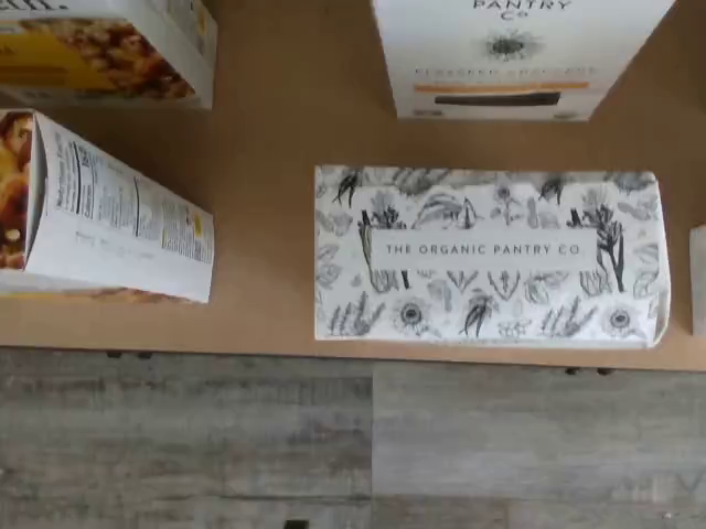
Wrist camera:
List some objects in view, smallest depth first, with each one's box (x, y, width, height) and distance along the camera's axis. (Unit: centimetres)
- white patterned box: [315, 166, 356, 182], 22.6 cm
- yellow and white box: [0, 110, 215, 193], 25.7 cm
- yellow and white box: [373, 0, 301, 121], 32.7 cm
- yellow and white box: [0, 0, 217, 108], 35.0 cm

